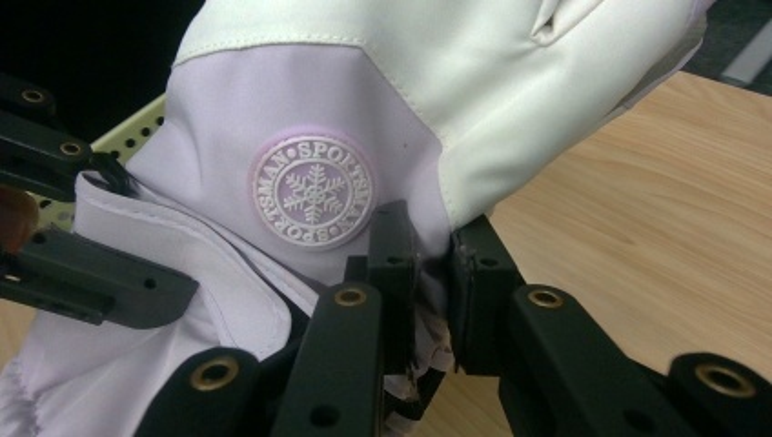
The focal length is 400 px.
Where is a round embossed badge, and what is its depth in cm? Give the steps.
Pixel: (312, 193)
Opposite edges: (261, 216), (364, 165)
Apparent span = sqrt((364 - 261)^2 + (216 - 165)^2) = 115 px
True span ≈ 2.6 cm
Depth = focal length * true span / apparent span = 400 * 2.6 / 115 = 9.0 cm
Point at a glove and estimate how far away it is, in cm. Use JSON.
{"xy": [383, 101], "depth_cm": 8.1}
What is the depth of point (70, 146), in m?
0.101
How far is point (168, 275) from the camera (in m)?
0.094
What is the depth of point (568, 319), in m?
0.063
